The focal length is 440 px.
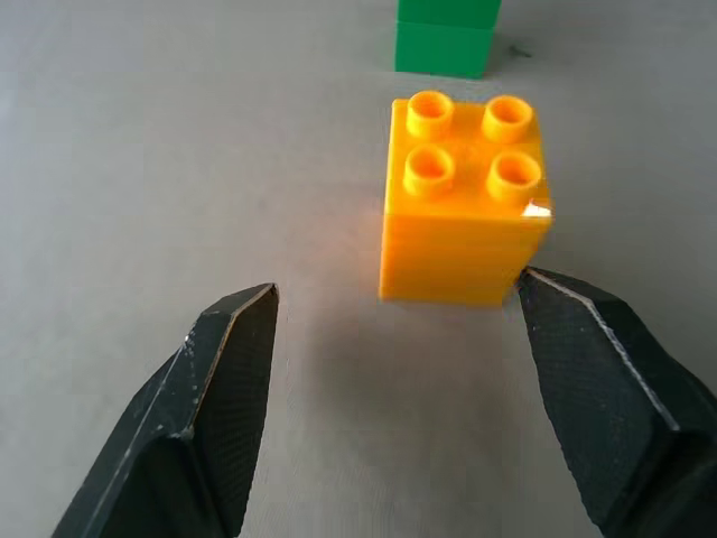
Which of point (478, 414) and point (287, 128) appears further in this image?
point (287, 128)

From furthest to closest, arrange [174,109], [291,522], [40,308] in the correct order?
1. [174,109]
2. [40,308]
3. [291,522]

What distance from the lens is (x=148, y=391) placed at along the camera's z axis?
0.206 ft

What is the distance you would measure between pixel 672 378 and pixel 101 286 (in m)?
0.126

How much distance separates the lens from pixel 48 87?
155mm

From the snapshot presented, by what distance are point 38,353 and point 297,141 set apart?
9.2 centimetres

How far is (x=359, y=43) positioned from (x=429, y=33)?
1.29 inches

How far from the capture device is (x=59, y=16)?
0.576ft

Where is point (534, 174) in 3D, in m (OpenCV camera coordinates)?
(0.032, -0.018, 0.081)

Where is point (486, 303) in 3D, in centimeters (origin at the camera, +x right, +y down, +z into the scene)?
(3.1, 0.8, 10.8)

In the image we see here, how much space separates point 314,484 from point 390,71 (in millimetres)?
133

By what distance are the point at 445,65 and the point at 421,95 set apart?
68 millimetres

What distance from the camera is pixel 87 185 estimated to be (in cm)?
13.3

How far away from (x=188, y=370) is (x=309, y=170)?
0.274 ft

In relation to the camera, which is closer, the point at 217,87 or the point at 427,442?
the point at 427,442

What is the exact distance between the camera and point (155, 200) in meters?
0.130

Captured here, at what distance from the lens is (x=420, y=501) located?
9.0cm

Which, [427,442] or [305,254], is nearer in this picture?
[427,442]

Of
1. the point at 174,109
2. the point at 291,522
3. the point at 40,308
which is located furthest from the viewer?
the point at 174,109

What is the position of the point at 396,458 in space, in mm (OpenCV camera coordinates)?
(8, 40, 94)

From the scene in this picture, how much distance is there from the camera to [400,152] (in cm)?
9.0

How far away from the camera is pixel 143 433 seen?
5.7cm

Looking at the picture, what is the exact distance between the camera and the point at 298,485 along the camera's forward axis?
9.2 cm
